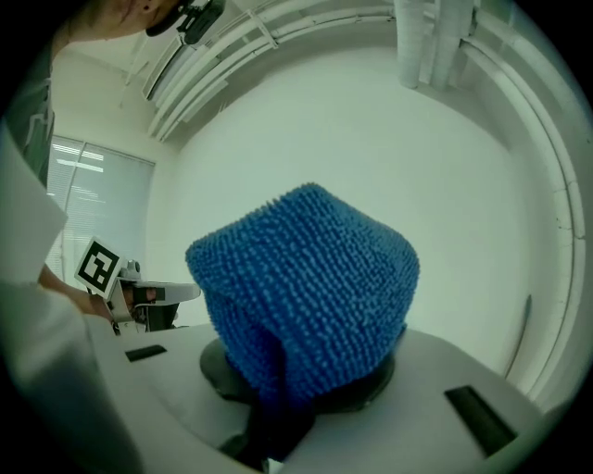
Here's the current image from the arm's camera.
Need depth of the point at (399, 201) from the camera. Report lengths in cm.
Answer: 47.2
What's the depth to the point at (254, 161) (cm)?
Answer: 79.6
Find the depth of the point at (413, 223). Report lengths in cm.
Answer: 44.7
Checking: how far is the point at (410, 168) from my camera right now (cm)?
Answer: 45.1
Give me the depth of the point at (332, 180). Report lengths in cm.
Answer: 59.1
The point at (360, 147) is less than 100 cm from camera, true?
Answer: yep
